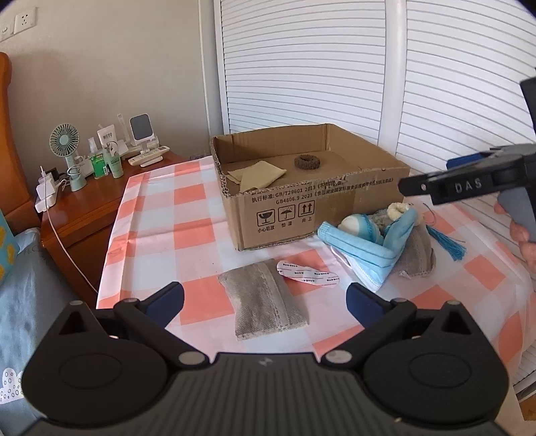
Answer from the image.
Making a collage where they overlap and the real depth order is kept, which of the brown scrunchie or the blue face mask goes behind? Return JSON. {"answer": "the brown scrunchie"}
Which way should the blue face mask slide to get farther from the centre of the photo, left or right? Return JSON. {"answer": "right"}
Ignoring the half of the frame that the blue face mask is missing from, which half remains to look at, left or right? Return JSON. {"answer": "right"}
